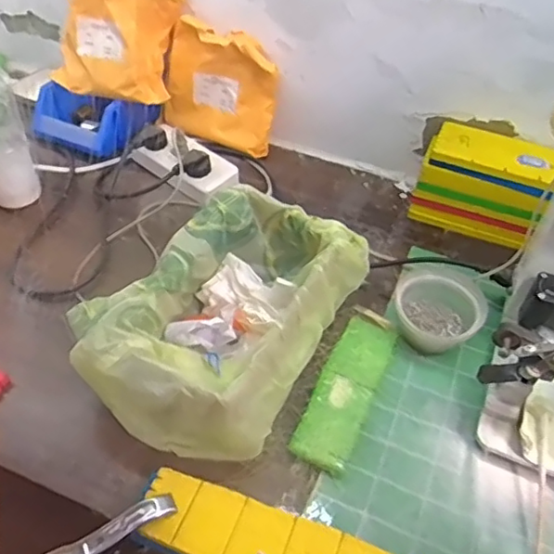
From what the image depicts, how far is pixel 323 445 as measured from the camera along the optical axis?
0.555m

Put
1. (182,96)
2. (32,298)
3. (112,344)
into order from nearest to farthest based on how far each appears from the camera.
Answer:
(112,344) < (32,298) < (182,96)

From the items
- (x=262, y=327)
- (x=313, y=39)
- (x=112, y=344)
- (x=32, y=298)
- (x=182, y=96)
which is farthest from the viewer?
(x=182, y=96)

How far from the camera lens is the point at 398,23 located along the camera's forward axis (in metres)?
0.703

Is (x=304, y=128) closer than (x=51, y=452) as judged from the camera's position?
No

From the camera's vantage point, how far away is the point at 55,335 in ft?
2.119

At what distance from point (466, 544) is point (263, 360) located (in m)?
0.238

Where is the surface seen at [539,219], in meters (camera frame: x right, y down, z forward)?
(0.315, -0.069, 0.698)

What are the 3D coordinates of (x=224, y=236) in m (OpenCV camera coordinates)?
(-0.056, -0.043, 0.616)

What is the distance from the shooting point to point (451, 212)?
75.8 centimetres

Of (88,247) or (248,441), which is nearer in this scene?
(248,441)

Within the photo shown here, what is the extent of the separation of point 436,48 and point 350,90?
0.435ft

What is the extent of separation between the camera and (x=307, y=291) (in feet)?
1.887

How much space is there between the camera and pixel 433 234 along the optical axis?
77.6cm

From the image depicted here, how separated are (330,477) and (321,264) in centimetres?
20.3

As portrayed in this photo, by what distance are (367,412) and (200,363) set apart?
0.568 feet

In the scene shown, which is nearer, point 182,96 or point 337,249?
point 337,249

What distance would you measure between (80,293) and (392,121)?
466 millimetres

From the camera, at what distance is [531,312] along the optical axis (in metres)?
0.577

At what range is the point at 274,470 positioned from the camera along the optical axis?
55.4cm

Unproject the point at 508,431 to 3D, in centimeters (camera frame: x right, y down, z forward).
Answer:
(22.0, 14.8, 55.8)

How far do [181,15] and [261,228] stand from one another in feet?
1.192

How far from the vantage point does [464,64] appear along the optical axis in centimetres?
71.1
